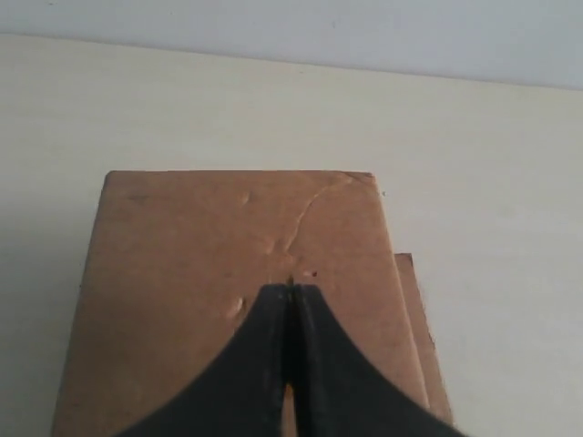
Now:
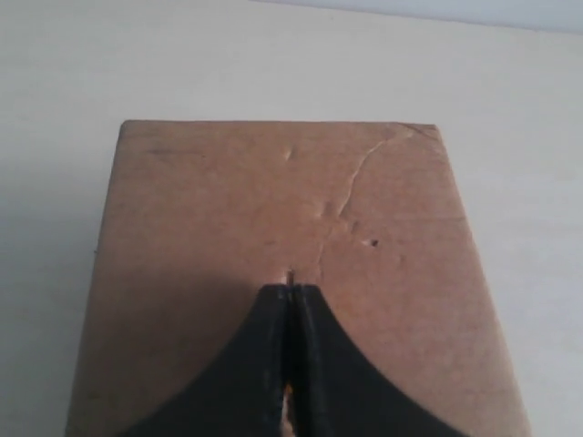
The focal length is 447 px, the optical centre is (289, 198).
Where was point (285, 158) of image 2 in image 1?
[244, 202]
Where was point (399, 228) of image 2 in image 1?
[336, 261]
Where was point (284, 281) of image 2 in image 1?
[238, 307]
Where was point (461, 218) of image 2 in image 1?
[388, 253]
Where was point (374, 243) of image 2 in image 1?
[315, 274]
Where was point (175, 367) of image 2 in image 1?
[145, 379]
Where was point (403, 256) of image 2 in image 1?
[338, 284]
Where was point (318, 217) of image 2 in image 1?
[269, 252]
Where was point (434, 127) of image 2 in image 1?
[369, 174]
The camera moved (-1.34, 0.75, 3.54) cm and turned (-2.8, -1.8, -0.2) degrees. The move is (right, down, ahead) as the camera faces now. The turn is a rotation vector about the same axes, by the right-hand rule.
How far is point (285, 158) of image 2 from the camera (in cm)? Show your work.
Match in image 1: (244, 202)
Lens distortion: small
With the camera's turn undone = (244, 202) rotated by (2.8, 1.8, 0.2) degrees = (258, 180)
Disparity in x = 258 - 285 = -27 px
Pixels from centre = 258 - 289 = -31 px
Depth = (focal length · move right - pixels from centre · move ahead) / disparity = (447 · (-1.34) - (-31) · 3.54) / (-27) = (-598.98 - (-109.74)) / (-27) = -489.24 / (-27) = 18.1 cm
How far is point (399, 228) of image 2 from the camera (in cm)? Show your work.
Match in image 1: (336, 261)
Lens distortion: small
With the camera's turn undone = (336, 261) rotated by (2.8, 1.8, 0.2) degrees = (350, 239)
Disparity in x = 350 - 399 = -49 px
Pixels from centre = 350 - 289 = 61 px
Depth = (focal length · move right - pixels from centre · move ahead) / disparity = (447 · (-1.34) - 61 · 3.54) / (-49) = (-598.98 - 215.94) / (-49) = -814.92 / (-49) = 16.6 cm
